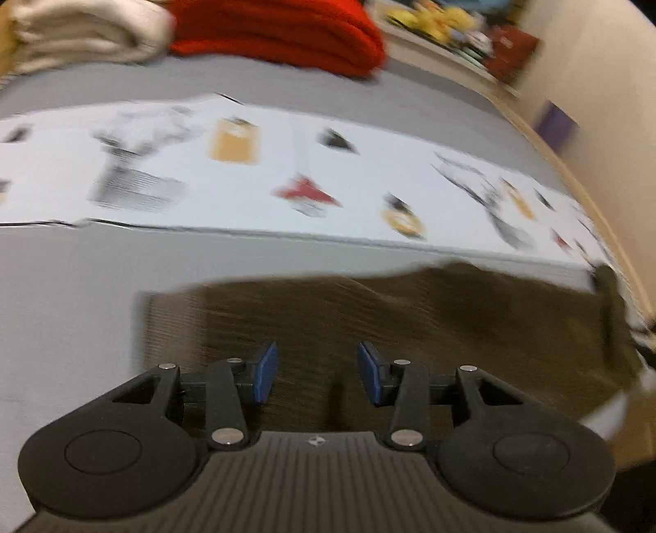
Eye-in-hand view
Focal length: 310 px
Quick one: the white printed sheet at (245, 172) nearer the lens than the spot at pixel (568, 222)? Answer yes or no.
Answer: Yes.
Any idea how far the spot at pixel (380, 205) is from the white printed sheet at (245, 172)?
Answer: Roughly 186mm.
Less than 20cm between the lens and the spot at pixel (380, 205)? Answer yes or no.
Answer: No.
